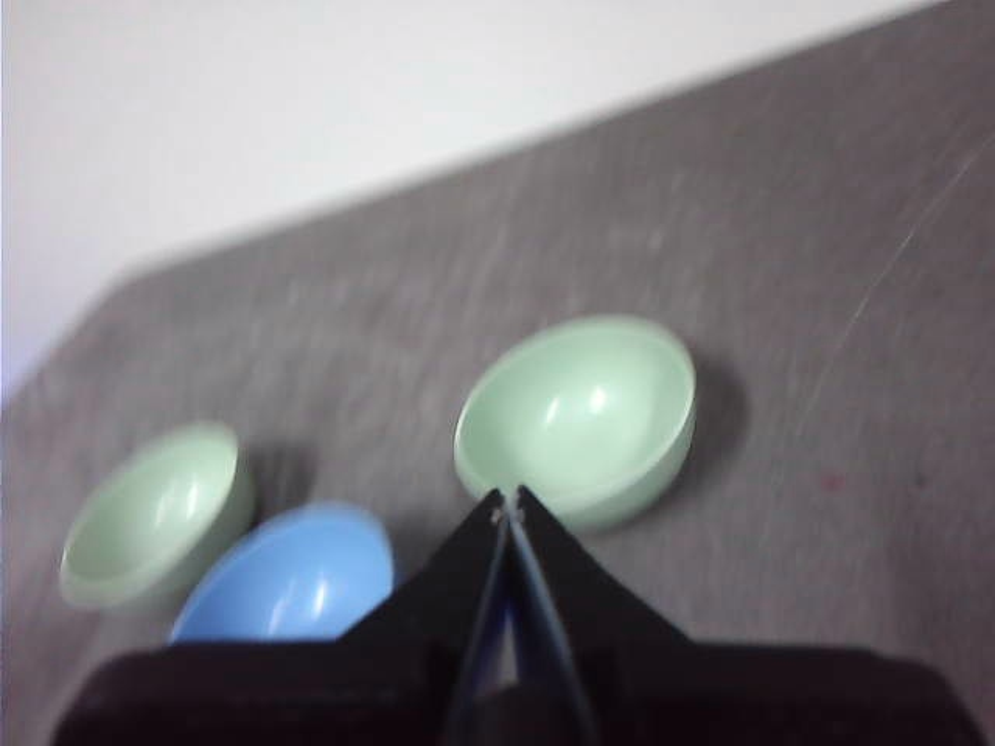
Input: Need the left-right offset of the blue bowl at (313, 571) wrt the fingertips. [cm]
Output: 12 cm to the left
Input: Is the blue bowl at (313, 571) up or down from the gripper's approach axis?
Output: down
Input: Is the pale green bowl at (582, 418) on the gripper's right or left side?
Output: right
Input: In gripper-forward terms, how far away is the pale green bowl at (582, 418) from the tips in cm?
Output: approx. 28 cm
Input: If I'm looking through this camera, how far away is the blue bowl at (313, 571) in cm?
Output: approx. 42 cm
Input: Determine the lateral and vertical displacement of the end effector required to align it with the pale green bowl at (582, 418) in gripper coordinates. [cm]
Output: 5 cm to the right and 11 cm down
